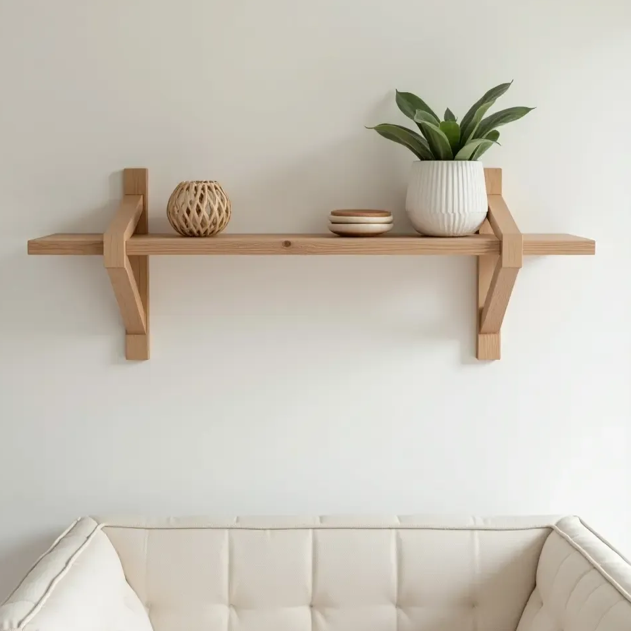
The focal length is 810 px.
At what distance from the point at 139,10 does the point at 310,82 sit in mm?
429

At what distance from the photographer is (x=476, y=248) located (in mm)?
1701

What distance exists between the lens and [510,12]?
6.19 ft

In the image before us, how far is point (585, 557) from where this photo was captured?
5.25 ft

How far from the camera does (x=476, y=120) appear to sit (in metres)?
1.73

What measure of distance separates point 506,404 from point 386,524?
0.43 m

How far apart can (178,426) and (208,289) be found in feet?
1.11

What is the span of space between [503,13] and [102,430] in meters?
1.37

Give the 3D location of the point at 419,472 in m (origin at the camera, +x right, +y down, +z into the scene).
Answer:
(0.25, 0.38, 1.97)

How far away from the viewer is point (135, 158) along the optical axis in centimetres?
191

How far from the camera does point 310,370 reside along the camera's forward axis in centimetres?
195

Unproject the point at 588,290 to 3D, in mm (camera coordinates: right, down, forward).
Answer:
(657, -60, 1949)

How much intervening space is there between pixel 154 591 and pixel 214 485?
0.30m

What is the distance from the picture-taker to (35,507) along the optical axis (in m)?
1.96

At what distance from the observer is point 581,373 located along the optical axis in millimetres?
1963

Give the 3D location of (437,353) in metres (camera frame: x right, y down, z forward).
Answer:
(0.29, 0.09, 1.95)

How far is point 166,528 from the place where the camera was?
181cm

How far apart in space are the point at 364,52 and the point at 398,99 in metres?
0.18
